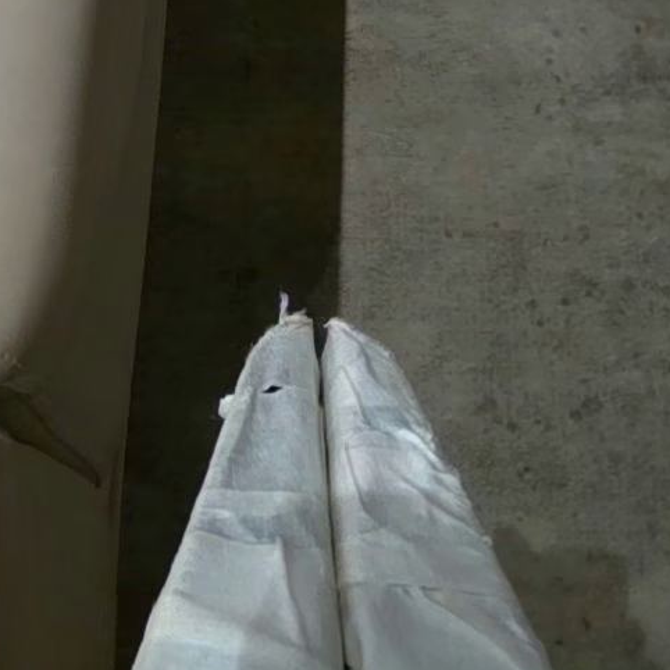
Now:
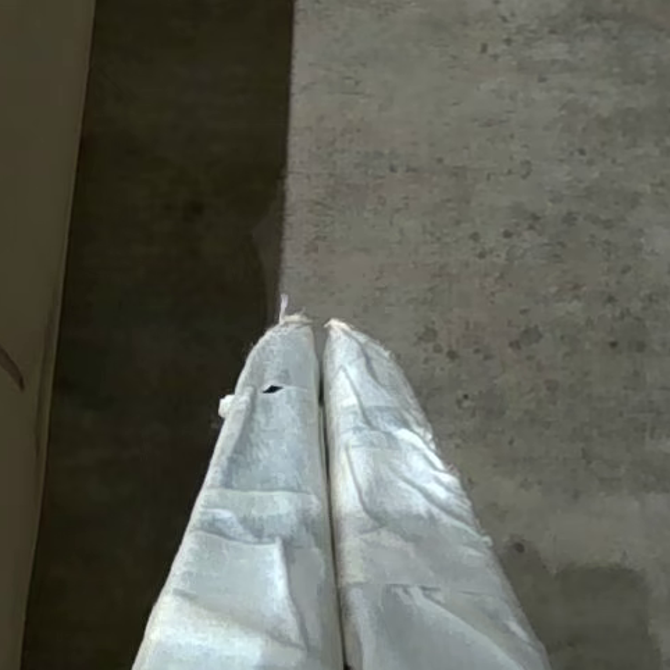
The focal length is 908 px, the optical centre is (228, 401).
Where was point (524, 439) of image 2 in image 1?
[588, 512]
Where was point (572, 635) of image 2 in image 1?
out of view
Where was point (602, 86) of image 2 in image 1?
[658, 148]
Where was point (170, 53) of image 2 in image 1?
[220, 115]
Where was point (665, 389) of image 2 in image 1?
out of view
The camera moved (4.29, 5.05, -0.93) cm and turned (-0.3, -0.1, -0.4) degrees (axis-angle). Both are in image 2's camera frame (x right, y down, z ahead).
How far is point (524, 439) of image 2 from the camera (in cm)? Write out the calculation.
Same point in image 1: (588, 512)
Lens distortion: small
Without the rotation = (588, 512) rotated by (0.3, 0.1, 0.4) degrees = (589, 510)
Disparity in y = 510 - 439 = 71 px
Pixels from centre = 510 - 401 = 109 px
Depth = (focal length * move down - pixels from centre * move ahead) / disparity = (908 * 5.05 - 109 * (-0.93)) / 71 = (4585.4 - (-101.37)) / 71 = 4686.77 / 71 = 66.0 cm
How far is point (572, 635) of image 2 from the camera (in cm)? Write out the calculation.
Same point in image 1: out of view, so can't triangulate
Depth ~ 62.8 cm
